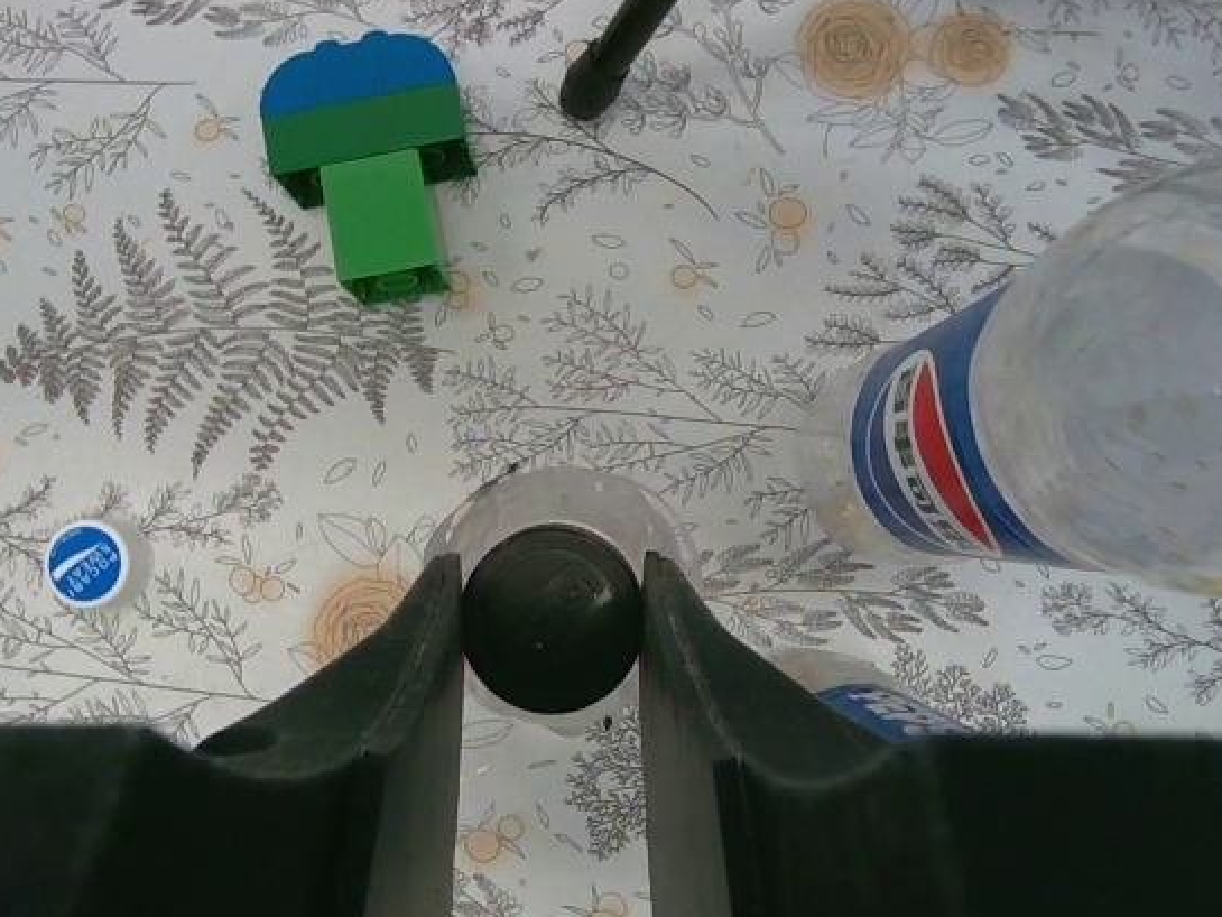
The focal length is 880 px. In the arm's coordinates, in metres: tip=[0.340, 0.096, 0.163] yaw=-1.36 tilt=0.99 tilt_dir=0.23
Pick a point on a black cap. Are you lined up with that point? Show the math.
Black cap: at (554, 595)
Where the gripper would land if lowered vertically: (559, 578)
Gap right in the picture ≈ -0.001 m
Gap up in the picture ≈ -0.003 m
Picture right, in the arm's axes = (cos(yaw), sin(yaw)) = (cos(-1.36), sin(-1.36)) = (0.209, -0.978)
Picture up, in the arm's axes = (-sin(yaw), cos(yaw)) = (0.978, 0.209)
Move = gap right · picture right + gap up · picture up = -0.001 · (0.209, -0.978) + (-0.003) · (0.978, 0.209) = (-0.003, 0.000) m
Goal = tip + move = (0.340, 0.096) + (-0.003, 0.000) = (0.337, 0.096) m
Length of the move = √((-0.003)² + 0.000²) = 0.003 m
Lined up (within 0.02 m)? 0.003 < 0.02, so yes
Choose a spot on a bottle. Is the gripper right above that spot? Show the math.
Bottle: at (1088, 422)
Where the gripper would land if lowered vertically: (559, 578)
Gap right in the picture ≈ 0.080 m
Gap up in the picture ≈ 0.024 m
Picture right, in the arm's axes = (cos(yaw), sin(yaw)) = (cos(-1.36), sin(-1.36)) = (0.209, -0.978)
Picture up, in the arm's axes = (-sin(yaw), cos(yaw)) = (0.978, 0.209)
Move = gap right · picture right + gap up · picture up = 0.080 · (0.209, -0.978) + 0.024 · (0.978, 0.209) = (0.040, -0.073) m
Goal = tip + move = (0.340, 0.096) + (0.040, -0.073) = (0.380, 0.023) m
Length of the move = √(0.040² + (-0.073)²) = 0.083 m
Lined up (within 0.02 m)? 0.083 ≥ 0.02, so no
